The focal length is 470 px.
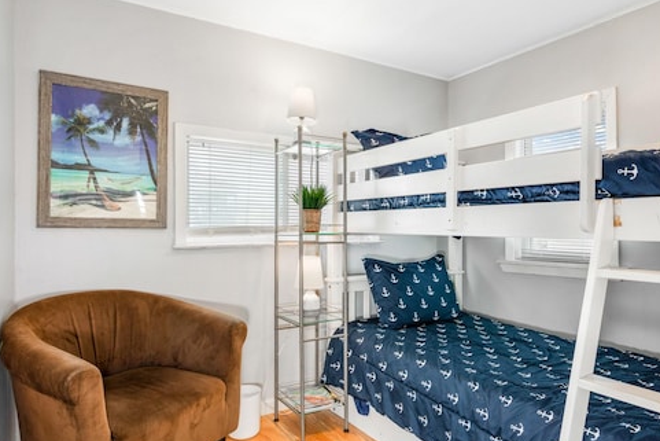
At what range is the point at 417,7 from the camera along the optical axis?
2667 mm

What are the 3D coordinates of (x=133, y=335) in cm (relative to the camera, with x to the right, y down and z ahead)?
(-99, 59, 243)

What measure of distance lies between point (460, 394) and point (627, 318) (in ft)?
4.12

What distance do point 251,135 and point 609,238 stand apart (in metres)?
2.13

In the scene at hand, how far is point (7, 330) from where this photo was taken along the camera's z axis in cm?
199

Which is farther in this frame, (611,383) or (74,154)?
(74,154)

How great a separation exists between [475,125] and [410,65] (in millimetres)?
1570

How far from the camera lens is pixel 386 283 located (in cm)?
299

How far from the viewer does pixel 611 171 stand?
1600 millimetres

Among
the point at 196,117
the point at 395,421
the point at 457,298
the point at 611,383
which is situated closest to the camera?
the point at 611,383

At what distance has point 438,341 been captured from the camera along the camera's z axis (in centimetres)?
260

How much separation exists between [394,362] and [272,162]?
148cm

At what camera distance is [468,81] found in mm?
3661

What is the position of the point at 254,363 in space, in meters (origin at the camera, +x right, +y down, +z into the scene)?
(-0.47, 0.90, 2.95)

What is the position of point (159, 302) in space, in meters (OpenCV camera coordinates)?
(-0.88, 0.43, 2.51)

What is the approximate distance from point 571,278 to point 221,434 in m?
2.19

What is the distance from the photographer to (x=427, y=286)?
3.11m

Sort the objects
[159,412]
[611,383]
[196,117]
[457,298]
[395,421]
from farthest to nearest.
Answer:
[457,298] → [196,117] → [395,421] → [159,412] → [611,383]

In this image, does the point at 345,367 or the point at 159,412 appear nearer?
the point at 159,412

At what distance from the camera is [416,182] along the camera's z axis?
2.52 metres

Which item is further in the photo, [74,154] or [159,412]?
[74,154]

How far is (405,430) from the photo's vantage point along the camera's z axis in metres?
2.36

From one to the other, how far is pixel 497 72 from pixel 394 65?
748mm
